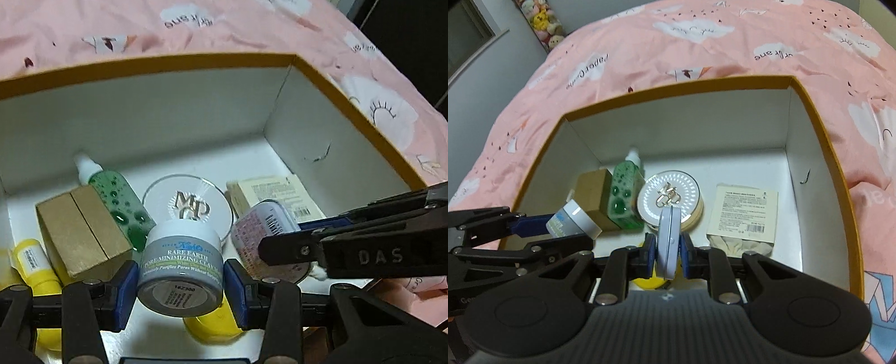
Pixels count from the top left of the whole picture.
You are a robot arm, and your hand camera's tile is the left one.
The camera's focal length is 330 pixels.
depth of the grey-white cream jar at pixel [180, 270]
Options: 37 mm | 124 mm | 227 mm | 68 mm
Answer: 124 mm
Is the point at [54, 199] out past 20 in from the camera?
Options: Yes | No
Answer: No
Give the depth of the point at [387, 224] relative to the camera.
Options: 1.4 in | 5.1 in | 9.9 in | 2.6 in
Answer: 5.1 in
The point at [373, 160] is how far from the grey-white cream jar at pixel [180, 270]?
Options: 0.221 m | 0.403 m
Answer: 0.221 m
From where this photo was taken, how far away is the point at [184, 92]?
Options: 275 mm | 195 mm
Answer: 275 mm
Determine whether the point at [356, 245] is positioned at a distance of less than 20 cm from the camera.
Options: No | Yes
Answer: Yes
